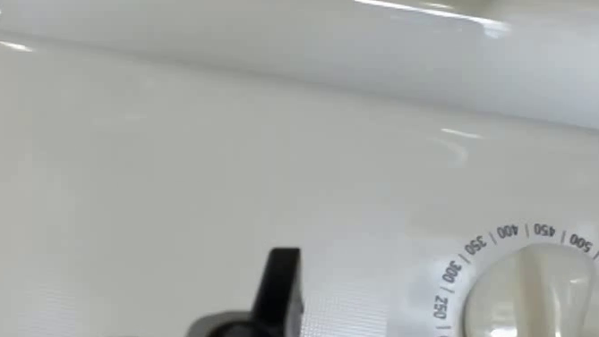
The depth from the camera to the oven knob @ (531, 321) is 0.20 m.
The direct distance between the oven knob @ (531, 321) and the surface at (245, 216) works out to 0.10 m.
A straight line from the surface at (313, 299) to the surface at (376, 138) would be 0.07 m long.
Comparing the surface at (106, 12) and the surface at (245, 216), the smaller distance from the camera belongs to the surface at (245, 216).
